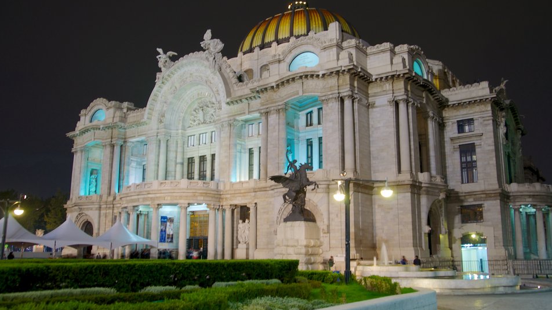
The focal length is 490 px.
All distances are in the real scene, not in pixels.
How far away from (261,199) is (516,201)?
23012 mm

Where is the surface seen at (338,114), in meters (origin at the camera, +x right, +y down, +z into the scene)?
(4.87, -3.14, 37.72)

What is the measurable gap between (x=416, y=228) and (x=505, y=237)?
1004 centimetres

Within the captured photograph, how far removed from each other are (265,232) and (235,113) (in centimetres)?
1186

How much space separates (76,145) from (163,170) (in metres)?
15.2

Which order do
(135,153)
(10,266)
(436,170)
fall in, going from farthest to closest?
(135,153)
(436,170)
(10,266)

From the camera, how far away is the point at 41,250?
77.4 m

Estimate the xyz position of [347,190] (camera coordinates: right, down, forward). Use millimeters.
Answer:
(2949, 1491, 20240)

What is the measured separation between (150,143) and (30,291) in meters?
38.8

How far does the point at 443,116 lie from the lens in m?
46.1

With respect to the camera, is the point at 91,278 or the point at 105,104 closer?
the point at 91,278

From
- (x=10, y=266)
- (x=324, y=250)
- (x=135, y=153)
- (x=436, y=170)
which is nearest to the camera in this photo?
(x=10, y=266)

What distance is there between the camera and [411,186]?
36.9 metres

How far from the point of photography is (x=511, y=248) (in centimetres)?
4165

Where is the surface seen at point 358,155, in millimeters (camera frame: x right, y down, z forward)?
(6308, 43, 37476)

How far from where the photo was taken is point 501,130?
4542 centimetres

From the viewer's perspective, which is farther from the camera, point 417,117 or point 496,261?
point 417,117

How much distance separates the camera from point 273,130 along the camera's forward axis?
41008mm

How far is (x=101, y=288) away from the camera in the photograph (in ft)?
43.6

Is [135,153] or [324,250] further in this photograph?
[135,153]

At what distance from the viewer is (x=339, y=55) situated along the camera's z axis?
39.0m

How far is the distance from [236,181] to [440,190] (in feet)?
57.9

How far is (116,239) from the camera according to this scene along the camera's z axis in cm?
3538
